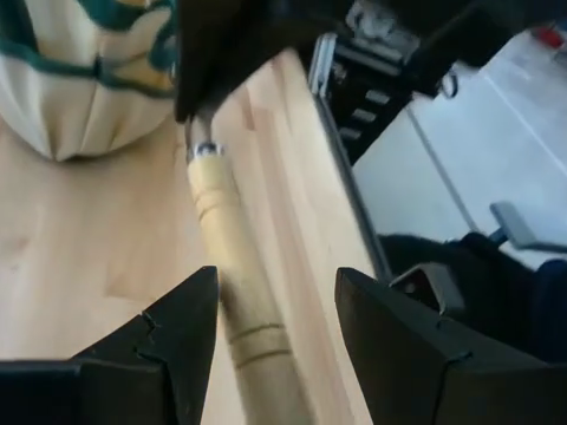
<question>How far ahead of the fingertips, along the approach axis, is the bag at x=79, y=53?</question>
<answer>Approximately 13.9 centimeters.</answer>
<question>tell me up or down in the wrist image to point at the bag at x=79, y=53</question>
<answer>Move up in the image.</answer>
<question>The bag at x=79, y=53: left or right of the hand?</question>
<answer>Left, as far as I can tell.</answer>
<question>How should I move — left/right, up/down — so the gripper aims at the wooden handle at x=271, y=385?</question>
<answer>0.3 centimeters left and 2.0 centimeters down should do it.</answer>
